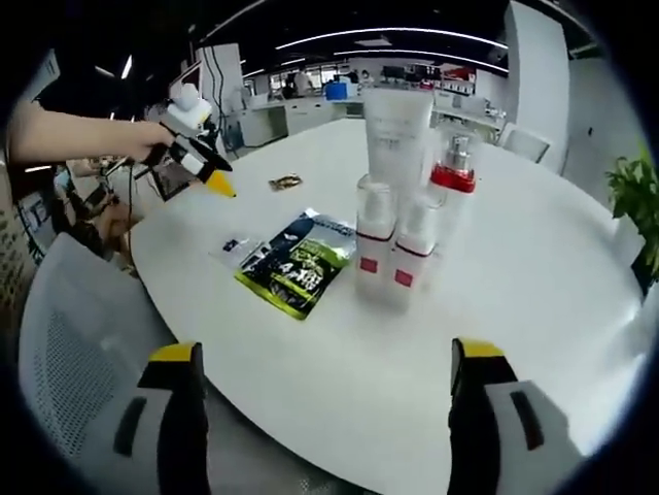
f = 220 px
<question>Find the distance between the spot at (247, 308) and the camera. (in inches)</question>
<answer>It's about 9 in away.</answer>
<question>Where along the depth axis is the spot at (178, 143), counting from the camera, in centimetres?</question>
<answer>That's 25 cm.</answer>
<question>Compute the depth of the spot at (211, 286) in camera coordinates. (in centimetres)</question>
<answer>The camera is 25 cm from the spot at (211, 286).</answer>
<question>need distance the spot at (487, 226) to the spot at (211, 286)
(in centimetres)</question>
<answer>~43 cm</answer>
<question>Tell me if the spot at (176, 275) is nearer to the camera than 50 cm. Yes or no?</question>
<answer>Yes.</answer>
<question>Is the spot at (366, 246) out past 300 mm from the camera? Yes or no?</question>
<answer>No.</answer>
